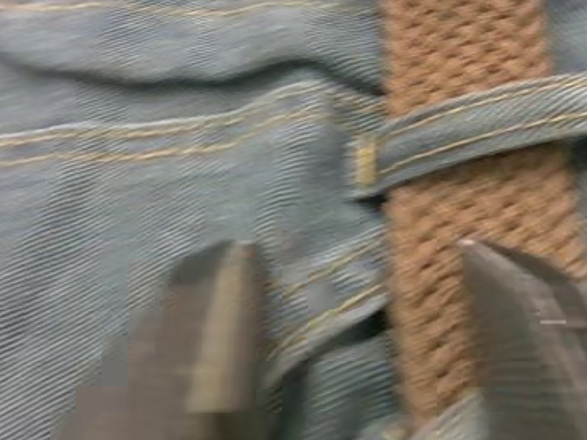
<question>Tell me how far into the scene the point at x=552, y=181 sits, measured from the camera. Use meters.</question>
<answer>0.101</answer>
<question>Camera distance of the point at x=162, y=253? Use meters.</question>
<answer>0.114</answer>
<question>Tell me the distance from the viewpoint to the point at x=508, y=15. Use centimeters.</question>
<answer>11.5</answer>
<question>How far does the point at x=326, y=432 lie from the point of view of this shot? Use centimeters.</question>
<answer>9.5</answer>
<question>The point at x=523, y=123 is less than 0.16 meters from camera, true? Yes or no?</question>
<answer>yes</answer>
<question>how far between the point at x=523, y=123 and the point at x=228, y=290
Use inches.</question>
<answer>2.2</answer>
